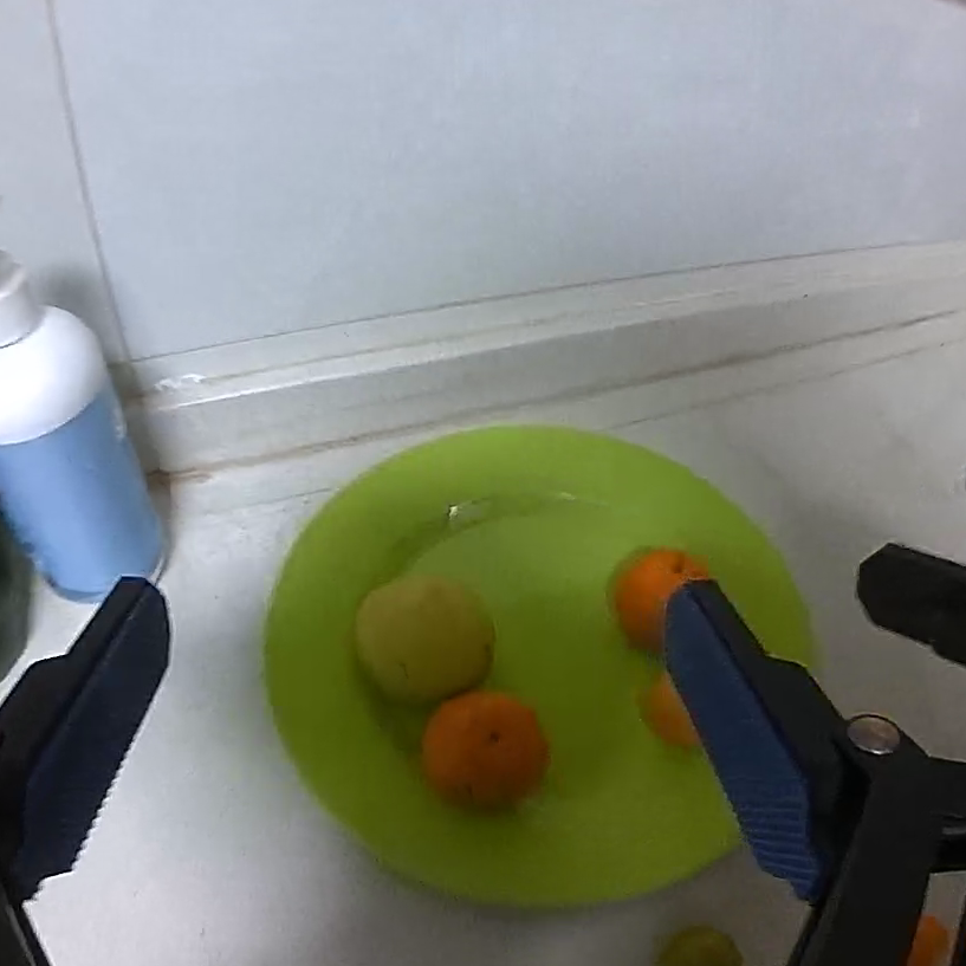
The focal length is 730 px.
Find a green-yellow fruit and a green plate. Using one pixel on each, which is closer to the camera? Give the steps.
Green-yellow fruit: pixel (421, 633), depth ≈ 23.7 cm
Green plate: pixel (532, 516), depth ≈ 32.7 cm
Comparison: 23.7 < 32.7
Closer to the camera: green-yellow fruit
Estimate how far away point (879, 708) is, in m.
0.246
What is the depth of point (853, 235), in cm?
41.2
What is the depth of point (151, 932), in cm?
18.7
